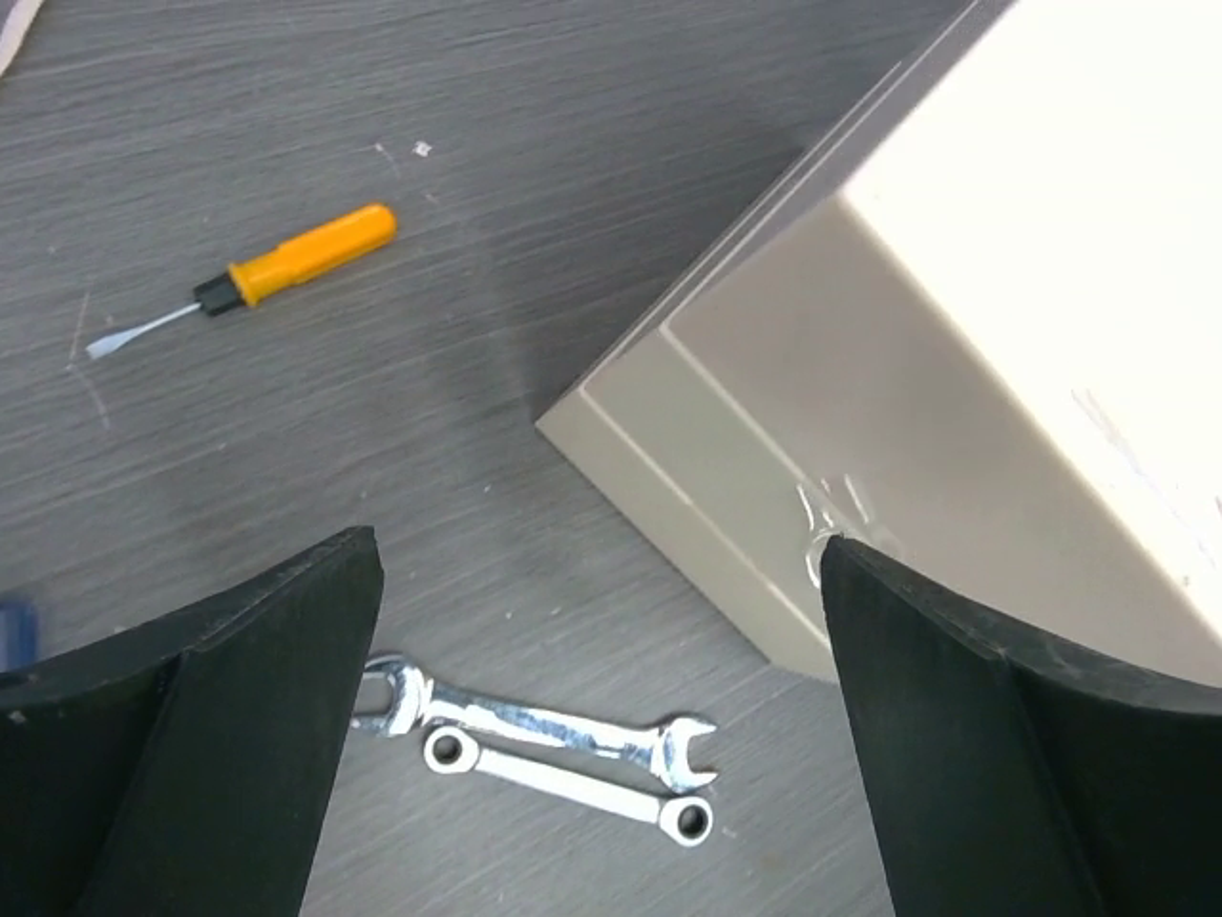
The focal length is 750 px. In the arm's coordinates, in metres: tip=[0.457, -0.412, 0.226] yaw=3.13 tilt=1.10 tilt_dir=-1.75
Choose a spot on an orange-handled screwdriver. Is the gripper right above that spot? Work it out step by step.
Orange-handled screwdriver: pixel (291, 258)
Going straight down, the gripper lands at: (460, 580)
Gap right in the image ~ -0.080 m
Gap up in the image ~ 0.129 m
Image right, in the arm's axes = (cos(yaw), sin(yaw)) = (cos(3.13), sin(3.13)) = (-1.000, 0.012)
Image up, in the arm's axes = (-sin(yaw), cos(yaw)) = (-0.012, -1.000)
Move = gap right * image right + gap up * image up = -0.080 * (-1.000, 0.012) + 0.129 * (-0.012, -1.000) = (0.078, -0.130) m
New position = tip + move = (0.457, -0.412) + (0.078, -0.130) = (0.535, -0.542) m
Length of the move = sqrt(0.078**2 + (-0.130)**2) = 0.152 m
Lined up (within 0.02 m)? 0.152 >= 0.02, so no
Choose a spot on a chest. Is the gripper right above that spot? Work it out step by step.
Chest: pixel (993, 325)
Going straight down, the gripper lands at: (460, 580)
Gap right in the image ~ 0.058 m
Gap up in the image ~ 0.038 m
Image right, in the arm's axes = (cos(yaw), sin(yaw)) = (cos(3.13), sin(3.13)) = (-1.000, 0.012)
Image up, in the arm's axes = (-sin(yaw), cos(yaw)) = (-0.012, -1.000)
Move = gap right * image right + gap up * image up = 0.058 * (-1.000, 0.012) + 0.038 * (-0.012, -1.000) = (-0.058, -0.037) m
New position = tip + move = (0.457, -0.412) + (-0.058, -0.037) = (0.399, -0.449) m
Length of the move = sqrt((-0.058)**2 + (-0.037)**2) = 0.069 m
Lined up (within 0.02 m)? 0.069 >= 0.02, so no
